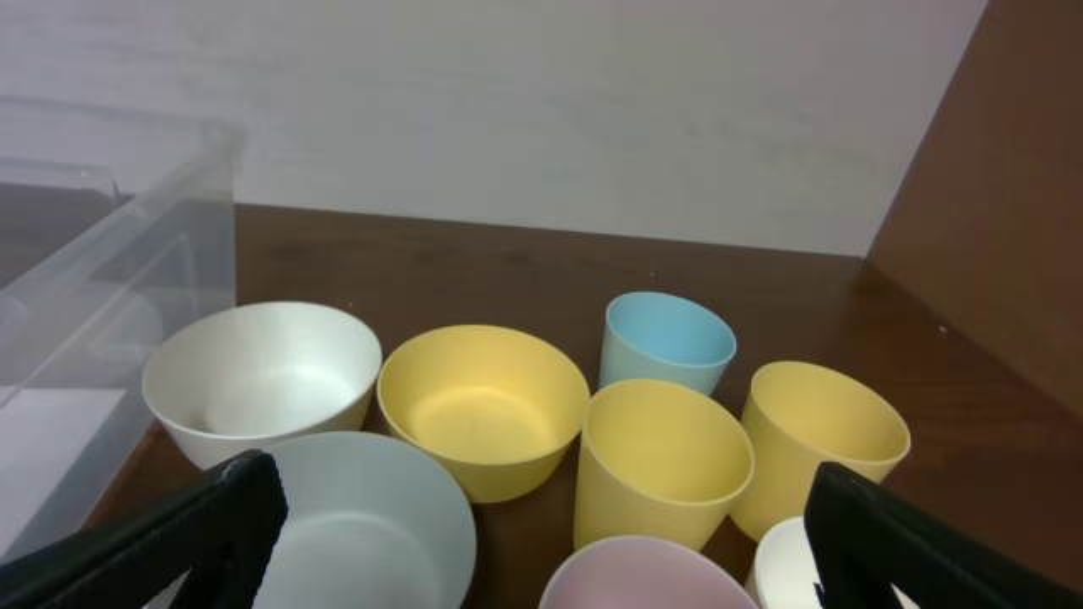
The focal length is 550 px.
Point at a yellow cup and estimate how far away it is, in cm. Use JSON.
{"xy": [667, 459], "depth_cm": 28.3}
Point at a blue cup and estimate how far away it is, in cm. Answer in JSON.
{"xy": [670, 340], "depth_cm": 35.3}
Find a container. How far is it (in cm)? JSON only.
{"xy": [114, 176], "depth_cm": 35.5}
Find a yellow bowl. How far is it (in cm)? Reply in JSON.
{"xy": [483, 391], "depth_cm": 36.7}
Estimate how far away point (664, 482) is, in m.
0.288
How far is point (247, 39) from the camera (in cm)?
49.4
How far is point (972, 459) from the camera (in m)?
0.385
